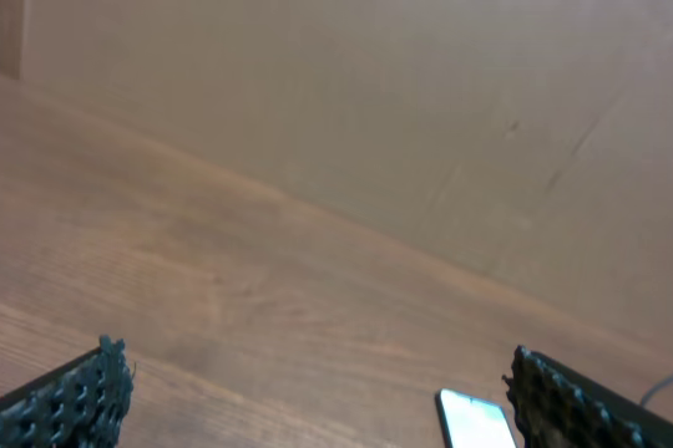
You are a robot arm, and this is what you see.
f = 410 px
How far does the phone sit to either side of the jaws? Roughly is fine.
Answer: Right: 15 centimetres.
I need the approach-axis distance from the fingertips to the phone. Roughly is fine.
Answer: 19 centimetres.
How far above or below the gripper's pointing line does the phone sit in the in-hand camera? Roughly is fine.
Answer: Down: 27 centimetres.
